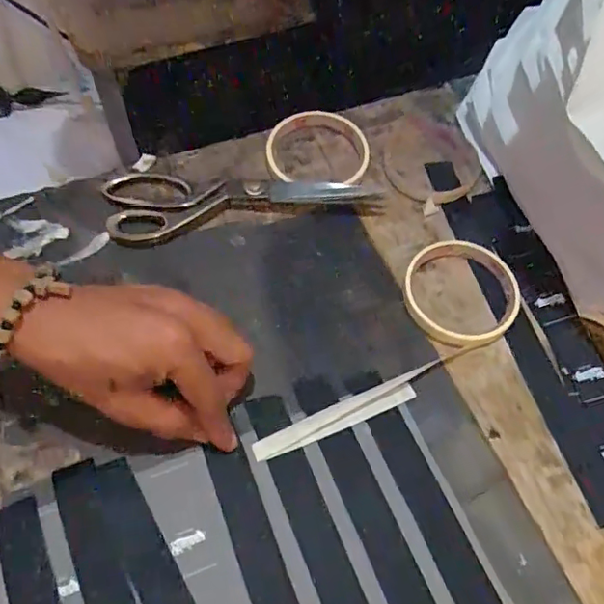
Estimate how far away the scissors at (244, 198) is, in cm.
46.4
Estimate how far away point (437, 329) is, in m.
0.416
